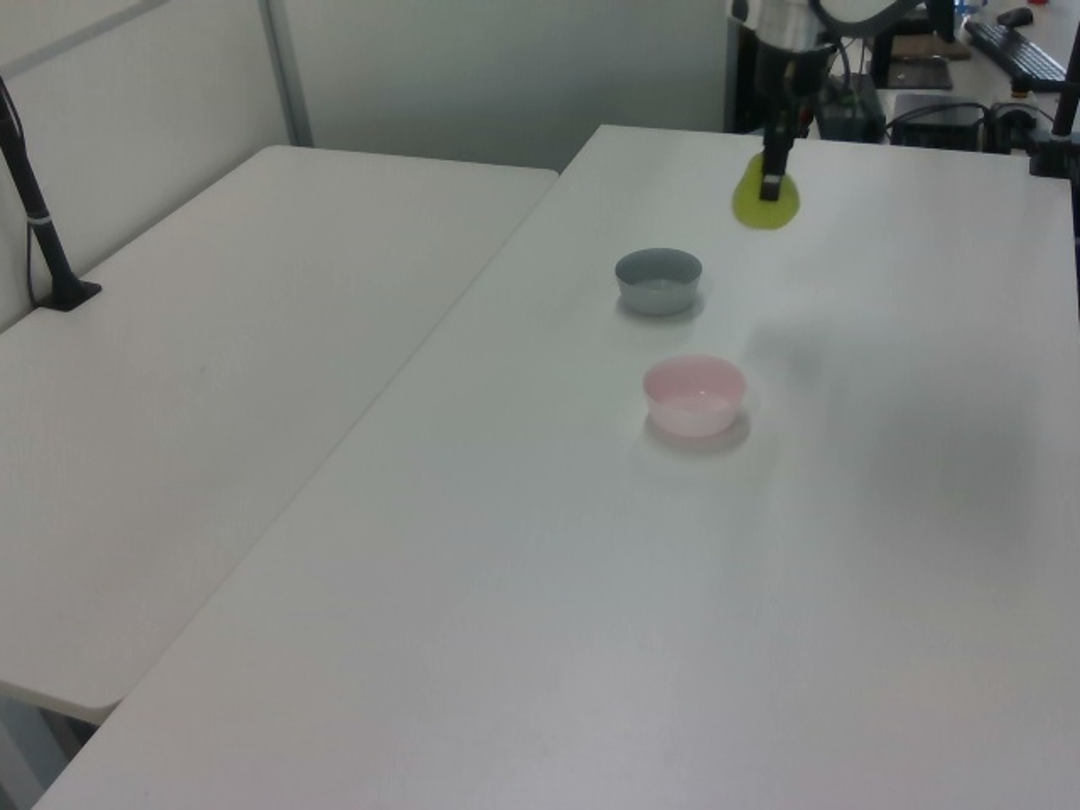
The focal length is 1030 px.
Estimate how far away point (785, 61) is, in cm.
109.0
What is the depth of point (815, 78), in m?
1.105
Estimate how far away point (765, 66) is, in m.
1.109
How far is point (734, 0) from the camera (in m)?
1.124
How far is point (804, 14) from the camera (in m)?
1.048
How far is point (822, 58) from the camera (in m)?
1.093
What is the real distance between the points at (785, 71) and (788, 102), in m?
0.034
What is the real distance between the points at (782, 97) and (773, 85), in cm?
1.6
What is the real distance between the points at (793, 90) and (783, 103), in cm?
1.8
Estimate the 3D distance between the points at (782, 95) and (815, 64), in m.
0.045
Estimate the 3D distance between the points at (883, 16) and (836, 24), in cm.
4.3
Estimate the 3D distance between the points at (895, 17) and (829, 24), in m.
0.060
